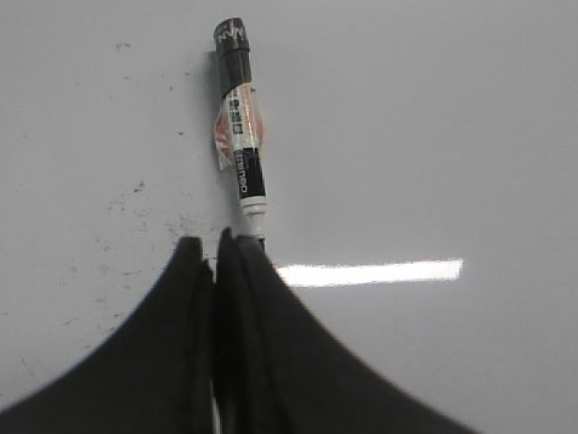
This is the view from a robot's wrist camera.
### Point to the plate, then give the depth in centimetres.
not in frame

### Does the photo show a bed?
no

### At which pixel can you see a marker, and how far away, in centimetres?
x=242, y=139, 33.6 cm

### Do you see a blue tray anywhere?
no

